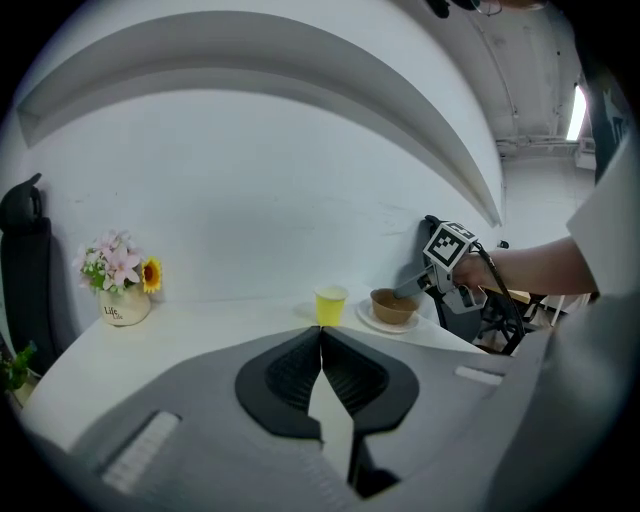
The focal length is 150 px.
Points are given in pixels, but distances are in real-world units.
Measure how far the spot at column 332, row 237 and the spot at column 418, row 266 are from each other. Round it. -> They're about 54 centimetres apart.
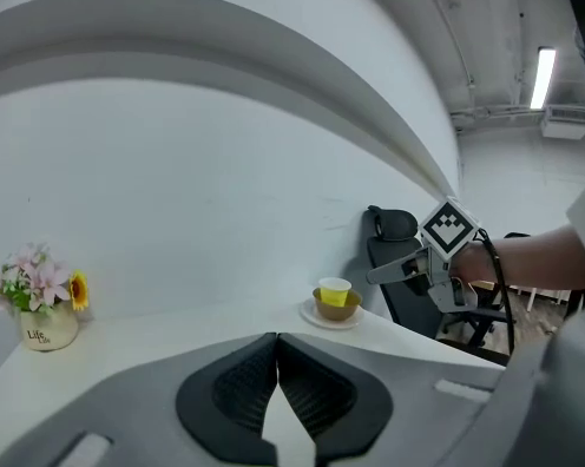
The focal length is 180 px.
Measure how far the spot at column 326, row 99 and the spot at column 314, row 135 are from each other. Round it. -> They're about 19 centimetres apart.
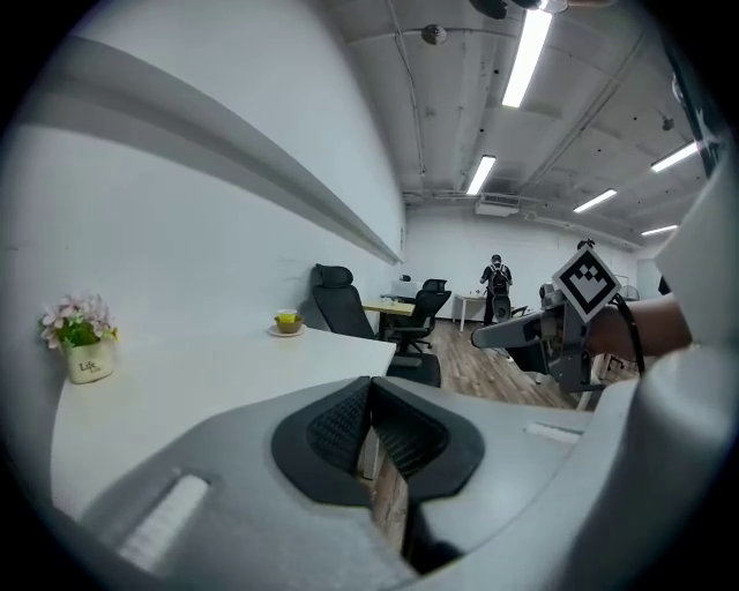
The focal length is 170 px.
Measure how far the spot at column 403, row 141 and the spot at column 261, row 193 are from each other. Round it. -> They're about 274 centimetres apart.
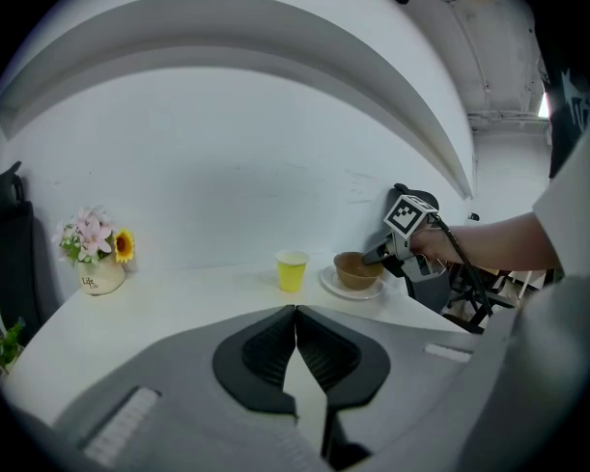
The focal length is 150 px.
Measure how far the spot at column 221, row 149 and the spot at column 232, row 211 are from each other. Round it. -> They're about 16 centimetres apart.
